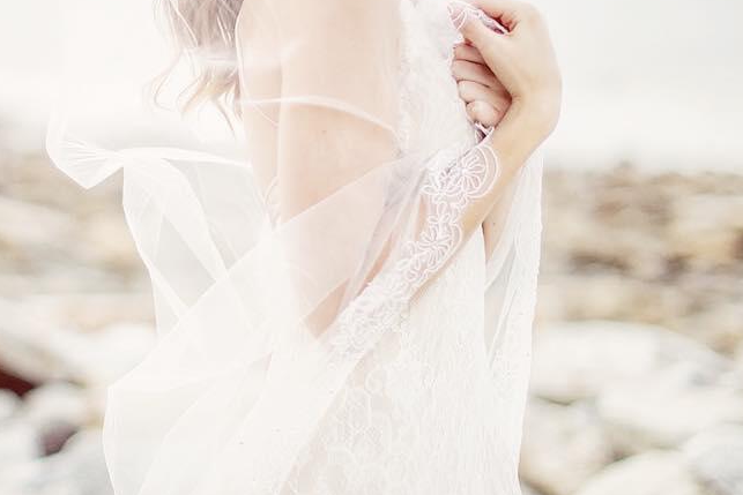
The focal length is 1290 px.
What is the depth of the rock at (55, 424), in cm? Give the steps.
Opposite edges: (26, 419), (90, 396)
True size ≈ 22.4 cm
Size in pixels = sqrt((90 - 26)^2 + (419 - 396)^2) = 68 px
Distance = focal length * true size / size in pixels = 1290 * 22.4 / 68 = 424.9 cm
